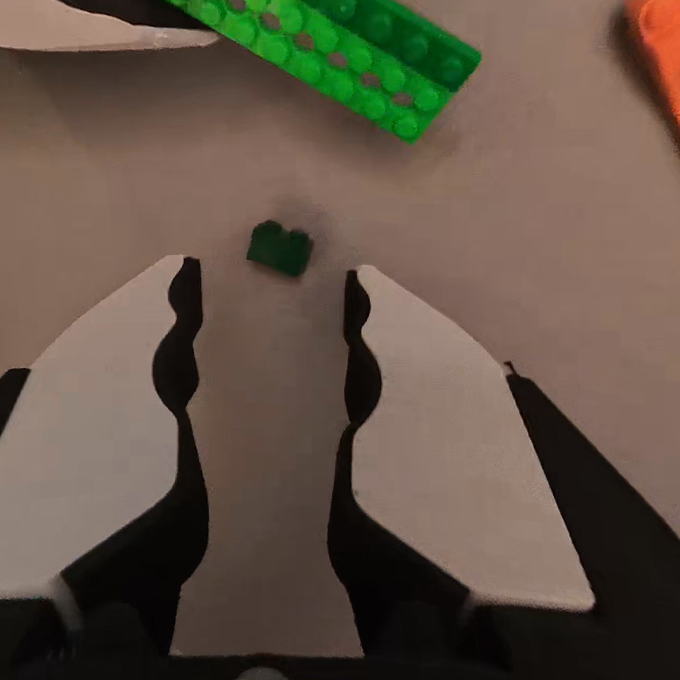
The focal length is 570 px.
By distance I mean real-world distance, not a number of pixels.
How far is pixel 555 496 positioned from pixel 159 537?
0.05 m

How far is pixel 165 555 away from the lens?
69 millimetres

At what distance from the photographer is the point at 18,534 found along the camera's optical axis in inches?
2.52

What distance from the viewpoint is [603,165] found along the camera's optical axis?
141mm

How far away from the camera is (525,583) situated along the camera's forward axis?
68 mm

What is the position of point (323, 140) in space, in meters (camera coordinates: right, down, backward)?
(-0.006, -0.053, -0.150)

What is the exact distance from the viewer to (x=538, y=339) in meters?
0.16

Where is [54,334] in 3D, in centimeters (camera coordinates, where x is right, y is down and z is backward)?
(-10.4, -0.2, -19.4)

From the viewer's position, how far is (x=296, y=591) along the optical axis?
0.22m

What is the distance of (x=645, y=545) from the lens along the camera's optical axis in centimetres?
7.4

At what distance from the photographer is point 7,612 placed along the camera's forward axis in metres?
0.06

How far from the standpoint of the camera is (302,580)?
0.699ft

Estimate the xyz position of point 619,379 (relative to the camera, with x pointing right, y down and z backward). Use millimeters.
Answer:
(71, 10, -160)
